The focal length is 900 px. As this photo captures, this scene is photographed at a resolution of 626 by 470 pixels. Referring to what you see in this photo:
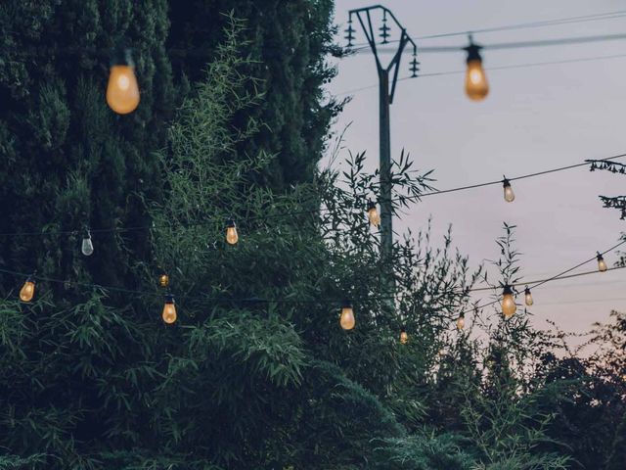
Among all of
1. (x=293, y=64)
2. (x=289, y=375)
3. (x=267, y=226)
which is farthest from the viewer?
(x=293, y=64)

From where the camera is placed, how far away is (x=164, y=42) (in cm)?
1167

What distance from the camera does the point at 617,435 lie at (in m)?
8.26

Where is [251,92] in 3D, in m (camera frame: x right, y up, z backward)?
(-0.81, 1.89, -11.95)

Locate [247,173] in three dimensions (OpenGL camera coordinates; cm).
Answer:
(-85, 80, -1172)

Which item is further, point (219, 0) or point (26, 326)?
point (219, 0)

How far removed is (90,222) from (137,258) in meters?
0.71

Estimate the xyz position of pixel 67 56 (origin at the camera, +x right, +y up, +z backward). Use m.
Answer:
(-2.76, 2.01, -10.12)

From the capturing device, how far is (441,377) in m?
12.5

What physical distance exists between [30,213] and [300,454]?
3967 millimetres

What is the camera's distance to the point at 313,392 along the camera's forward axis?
941 cm

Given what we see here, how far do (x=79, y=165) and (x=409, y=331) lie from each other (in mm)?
4219

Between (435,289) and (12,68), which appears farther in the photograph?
(435,289)

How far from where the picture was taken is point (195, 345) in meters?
9.94

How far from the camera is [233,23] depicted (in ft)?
36.9

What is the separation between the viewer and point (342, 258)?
1020cm

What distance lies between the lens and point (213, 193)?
10562mm

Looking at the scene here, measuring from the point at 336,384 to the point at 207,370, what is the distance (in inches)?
57.3

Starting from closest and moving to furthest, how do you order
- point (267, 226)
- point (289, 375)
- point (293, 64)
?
point (289, 375), point (267, 226), point (293, 64)

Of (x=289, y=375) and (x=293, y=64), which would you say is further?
(x=293, y=64)

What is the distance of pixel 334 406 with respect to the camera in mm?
9453

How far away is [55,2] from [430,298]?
5.58 meters

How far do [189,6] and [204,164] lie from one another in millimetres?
2671
